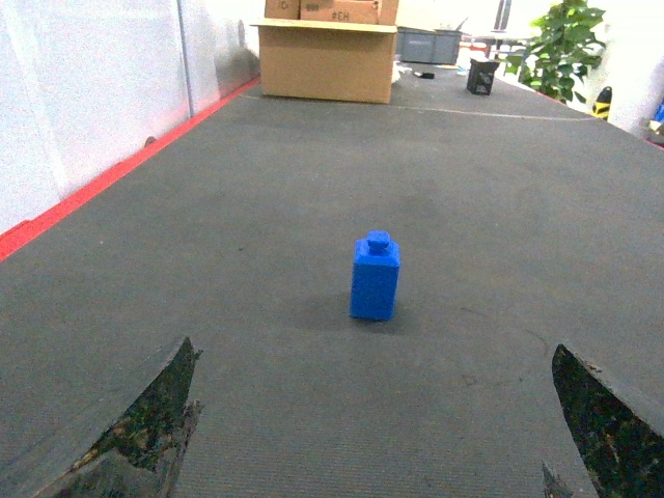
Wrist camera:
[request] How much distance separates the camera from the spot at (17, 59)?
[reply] Depth: 0.592 m.
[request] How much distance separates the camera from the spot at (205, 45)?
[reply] Depth: 1.268 m.
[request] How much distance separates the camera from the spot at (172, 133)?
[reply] Depth: 1.034 m.
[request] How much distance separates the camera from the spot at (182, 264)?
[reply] Depth: 0.528 m.
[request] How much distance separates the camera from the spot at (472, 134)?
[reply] Depth: 1.182 m.
